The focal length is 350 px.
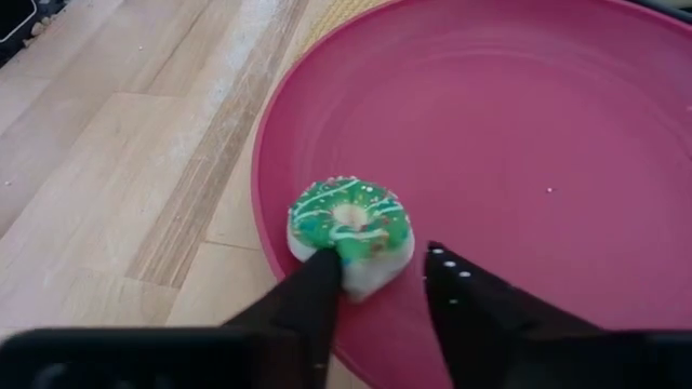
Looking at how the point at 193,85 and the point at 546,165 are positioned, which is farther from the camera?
the point at 193,85

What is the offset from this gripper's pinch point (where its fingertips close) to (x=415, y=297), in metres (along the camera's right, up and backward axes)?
(0.012, -0.015, -0.006)

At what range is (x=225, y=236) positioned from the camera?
14.8 cm

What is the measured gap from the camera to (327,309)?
0.075 m

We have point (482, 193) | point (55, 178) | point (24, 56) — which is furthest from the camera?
point (24, 56)

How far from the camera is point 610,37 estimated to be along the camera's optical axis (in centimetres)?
16.2

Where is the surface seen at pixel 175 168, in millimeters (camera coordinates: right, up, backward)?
(-84, 14, -170)

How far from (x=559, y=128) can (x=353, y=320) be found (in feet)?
0.400

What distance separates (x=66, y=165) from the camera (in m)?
0.177

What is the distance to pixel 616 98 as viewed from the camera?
15.5cm

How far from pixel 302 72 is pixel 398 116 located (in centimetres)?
4.8

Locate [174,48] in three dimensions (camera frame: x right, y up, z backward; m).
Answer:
(-0.111, 0.095, -0.221)

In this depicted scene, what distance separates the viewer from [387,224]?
4.30 inches

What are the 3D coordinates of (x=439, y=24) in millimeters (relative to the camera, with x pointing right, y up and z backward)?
(47, 89, -180)

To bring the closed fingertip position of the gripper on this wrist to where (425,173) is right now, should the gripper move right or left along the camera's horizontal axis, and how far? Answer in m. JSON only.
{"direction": "right", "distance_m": 0.021}

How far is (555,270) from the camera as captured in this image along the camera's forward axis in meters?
0.120

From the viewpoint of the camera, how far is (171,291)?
137mm

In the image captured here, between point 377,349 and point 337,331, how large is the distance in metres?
0.012

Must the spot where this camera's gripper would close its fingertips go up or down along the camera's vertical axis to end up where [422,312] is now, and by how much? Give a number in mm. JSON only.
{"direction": "down", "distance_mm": 19}

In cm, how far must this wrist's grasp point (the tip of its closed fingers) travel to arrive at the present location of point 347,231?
1.5

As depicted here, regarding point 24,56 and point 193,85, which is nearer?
point 193,85

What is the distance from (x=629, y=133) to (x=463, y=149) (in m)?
0.069

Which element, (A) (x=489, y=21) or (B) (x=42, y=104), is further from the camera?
(B) (x=42, y=104)

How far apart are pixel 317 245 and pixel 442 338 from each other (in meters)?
0.042

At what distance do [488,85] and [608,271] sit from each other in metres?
0.095

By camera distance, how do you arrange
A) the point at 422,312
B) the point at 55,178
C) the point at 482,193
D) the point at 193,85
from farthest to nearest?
the point at 193,85
the point at 55,178
the point at 482,193
the point at 422,312

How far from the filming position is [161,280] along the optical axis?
0.140 metres
